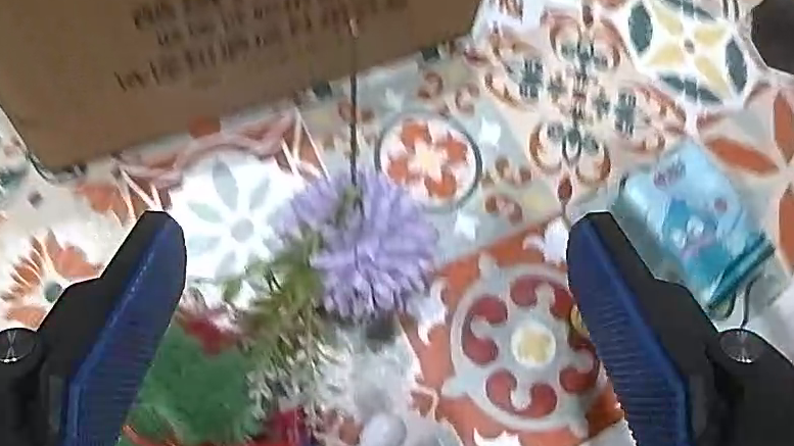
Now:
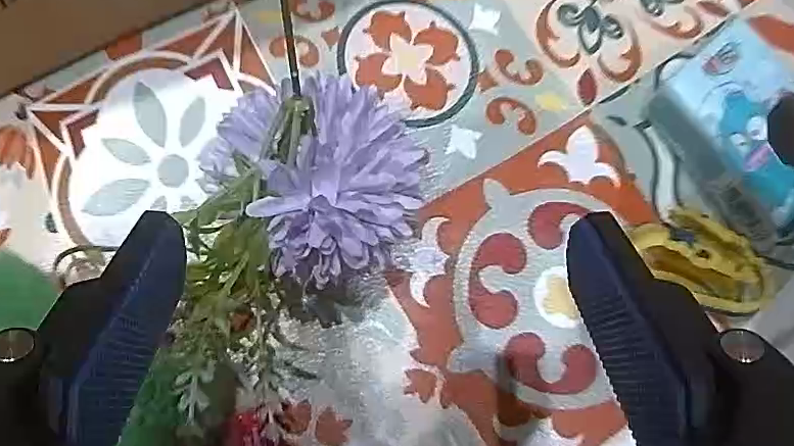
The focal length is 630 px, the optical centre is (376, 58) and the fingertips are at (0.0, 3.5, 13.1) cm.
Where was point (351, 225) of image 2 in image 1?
[383, 276]
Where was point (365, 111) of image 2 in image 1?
[397, 197]
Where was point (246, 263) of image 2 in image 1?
[305, 300]
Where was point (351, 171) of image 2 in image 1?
[386, 238]
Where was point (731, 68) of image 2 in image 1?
[677, 182]
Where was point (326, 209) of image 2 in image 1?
[367, 264]
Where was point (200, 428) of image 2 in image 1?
[262, 415]
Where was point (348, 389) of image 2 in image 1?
[366, 402]
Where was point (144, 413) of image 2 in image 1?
[219, 401]
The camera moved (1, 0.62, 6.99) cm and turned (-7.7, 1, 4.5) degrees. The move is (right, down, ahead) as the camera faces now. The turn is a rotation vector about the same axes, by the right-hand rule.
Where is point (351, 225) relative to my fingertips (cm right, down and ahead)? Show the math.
Match in image 1: (383, 276)
Lens distortion: too large to triangulate
Depth ~ 15.6 cm
Right of the camera = (x - centre x) * depth / focal length = (351 - 376) * 15.6 / 630 = -0.6 cm
Down from the camera = (y - centre y) * depth / focal length = (225 - 58) * 15.6 / 630 = 4.1 cm
From the fingertips = (right, down, depth) - fingertips = (-0.6, 4.1, 15.6) - (0.0, 3.5, 13.1) = (-0.6, 0.6, 2.5) cm
Is that point where the fingertips would close? no
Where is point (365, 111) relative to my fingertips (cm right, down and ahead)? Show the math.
Match in image 1: (397, 197)
Lens distortion: small
Corrected for the turn = (397, 197) rotated by (7.7, -1, -4.5) degrees = (393, 109)
Parallax in x = 393 - 365 = 28 px
Pixels from centre = 393 - 376 = 17 px
Depth = (focal length * move right - pixels from centre * move ahead) / parallax = (630 * 1 - 17 * 6.99) / 28 = (630 - 118.83) / 28 = 511.17 / 28 = 18.3 cm
Right of the camera = (x - centre x) * depth / focal length = (365 - 376) * 18.3 / 630 = -0.3 cm
Down from the camera = (y - centre y) * depth / focal length = (111 - 58) * 18.3 / 630 = 1.5 cm
From the fingertips = (right, down, depth) - fingertips = (-0.3, 1.5, 18.3) - (0.0, 3.5, 13.1) = (-0.3, -2.0, 5.2) cm
Is that point where the fingertips would close? no
